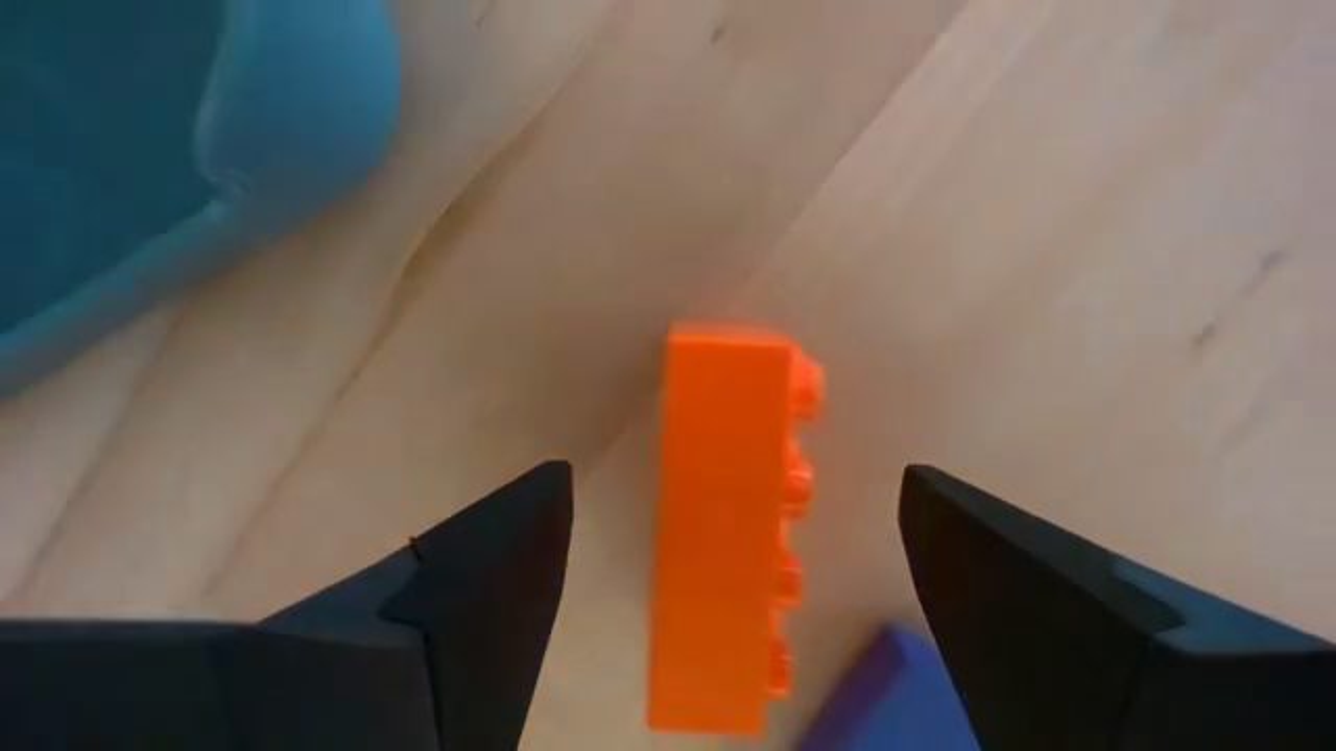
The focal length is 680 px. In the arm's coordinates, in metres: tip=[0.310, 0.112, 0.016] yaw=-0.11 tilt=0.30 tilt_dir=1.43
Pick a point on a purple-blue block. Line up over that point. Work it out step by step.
Purple-blue block: at (892, 710)
Going straight down, the gripper lands at: (736, 499)
Offset right in the image ≈ 0.034 m
Offset up in the image ≈ -0.050 m
Image right, in the arm's axes = (cos(yaw), sin(yaw)) = (cos(-0.11), sin(-0.11)) = (0.994, -0.110)
Image up, in the arm's axes = (-sin(yaw), cos(yaw)) = (0.110, 0.994)
Move = offset right × image right + offset up × image up = 0.034 × (0.994, -0.110) + (-0.050) × (0.110, 0.994) = (0.028, -0.053) m
New position = tip + move = (0.310, 0.112) + (0.028, -0.053) = (0.338, 0.059) m
Length of the move = √(0.028² + (-0.053)²) = 0.060 m
Already lined up (within 0.02 m)? 0.060 ≥ 0.02, so no
